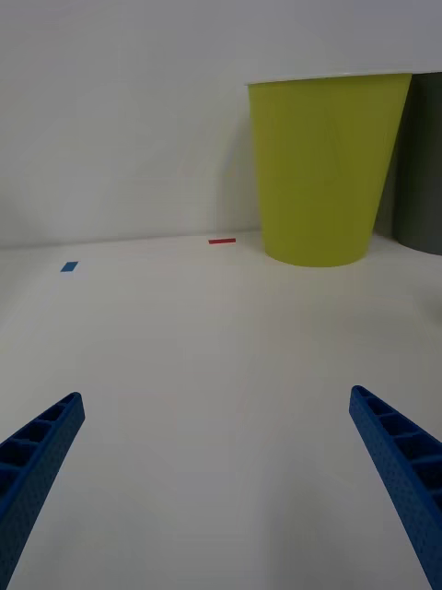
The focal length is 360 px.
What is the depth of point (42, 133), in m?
0.56
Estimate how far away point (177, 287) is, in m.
0.48
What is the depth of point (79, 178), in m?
0.59
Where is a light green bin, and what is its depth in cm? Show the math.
Pixel: (324, 171)
Endpoints: (329, 77), (344, 265)
Size in pixels = √((344 − 329)² + (265 − 77)²) = 189 px
Real size ≈ 23.5 cm
Depth = focal length × real size / size in pixels = 360 × 23.5 / 189 = 44.8 cm
